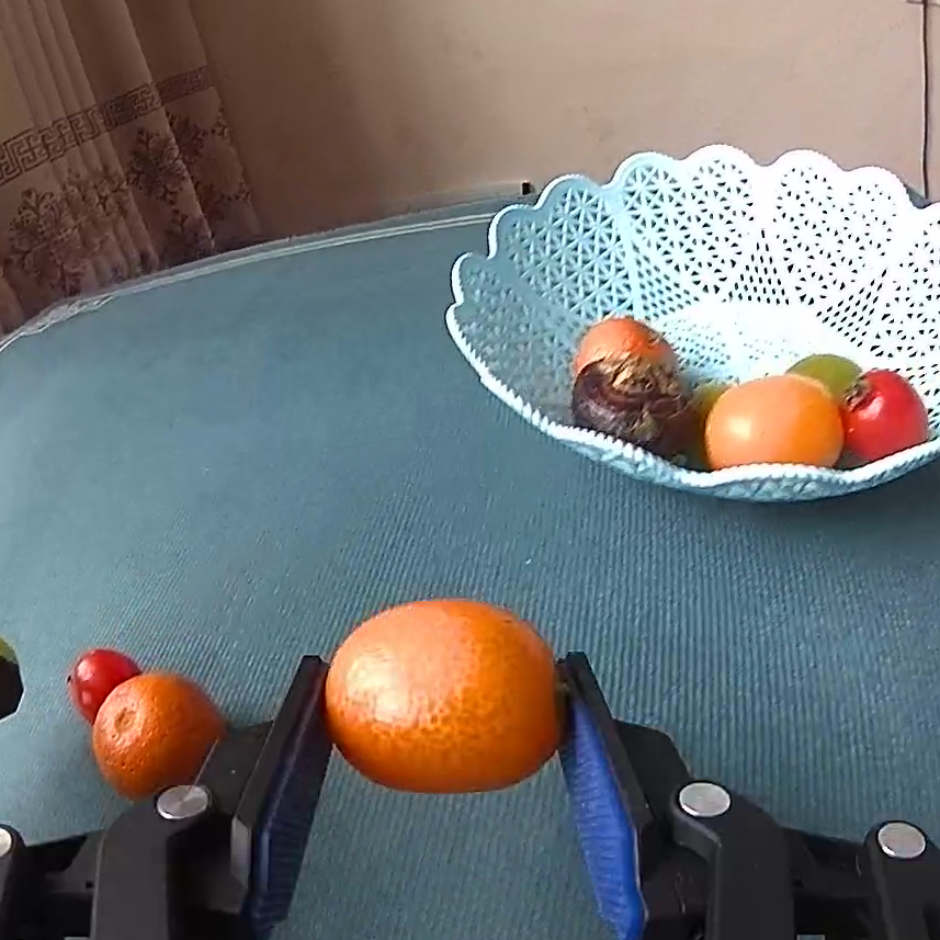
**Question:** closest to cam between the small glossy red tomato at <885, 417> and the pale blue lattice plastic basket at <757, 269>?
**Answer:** small glossy red tomato

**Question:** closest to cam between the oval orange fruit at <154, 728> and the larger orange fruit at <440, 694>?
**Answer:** larger orange fruit

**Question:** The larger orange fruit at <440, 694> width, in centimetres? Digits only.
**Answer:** 3.7

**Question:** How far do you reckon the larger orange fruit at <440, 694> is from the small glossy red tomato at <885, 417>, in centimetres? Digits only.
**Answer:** 15.4

